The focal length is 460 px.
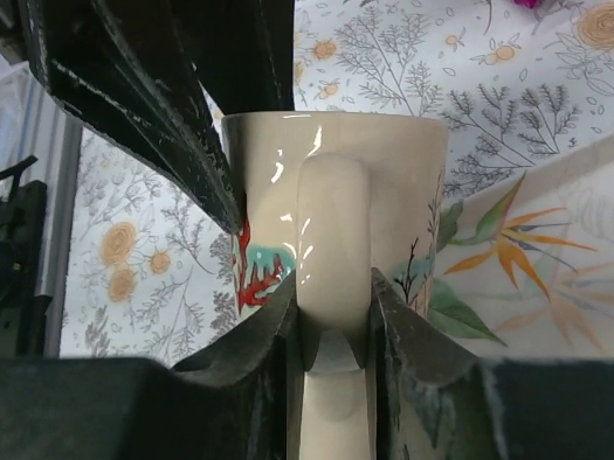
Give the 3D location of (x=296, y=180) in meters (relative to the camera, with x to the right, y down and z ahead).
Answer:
(-0.003, -0.016, 0.152)

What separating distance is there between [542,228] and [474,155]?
66mm

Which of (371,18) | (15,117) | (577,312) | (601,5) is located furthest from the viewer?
(15,117)

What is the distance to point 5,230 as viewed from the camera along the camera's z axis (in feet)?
1.474

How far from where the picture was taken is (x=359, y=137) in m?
0.144

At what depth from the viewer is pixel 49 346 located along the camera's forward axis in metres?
0.391

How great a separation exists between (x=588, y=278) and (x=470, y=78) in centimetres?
15.9

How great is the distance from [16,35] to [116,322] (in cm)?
26.4

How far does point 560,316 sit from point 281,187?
16.8 centimetres

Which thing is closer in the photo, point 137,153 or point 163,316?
point 137,153

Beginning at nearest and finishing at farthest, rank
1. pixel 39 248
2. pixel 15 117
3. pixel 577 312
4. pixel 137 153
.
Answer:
pixel 137 153 < pixel 577 312 < pixel 39 248 < pixel 15 117

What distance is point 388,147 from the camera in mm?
145

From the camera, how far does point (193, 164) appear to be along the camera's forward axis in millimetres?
153

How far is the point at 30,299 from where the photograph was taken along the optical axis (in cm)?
41.1

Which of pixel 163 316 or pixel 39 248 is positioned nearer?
pixel 163 316

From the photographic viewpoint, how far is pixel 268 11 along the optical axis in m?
0.143

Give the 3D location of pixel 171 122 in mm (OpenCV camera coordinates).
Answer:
(-41, -32, 140)

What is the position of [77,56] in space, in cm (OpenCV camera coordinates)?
(-7.1, -5.4, 14.6)

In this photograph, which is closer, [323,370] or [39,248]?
[323,370]

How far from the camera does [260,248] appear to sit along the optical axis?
0.541ft

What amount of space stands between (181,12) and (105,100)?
1.64 inches

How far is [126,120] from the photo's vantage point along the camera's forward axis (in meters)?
0.164

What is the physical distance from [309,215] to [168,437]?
0.074m
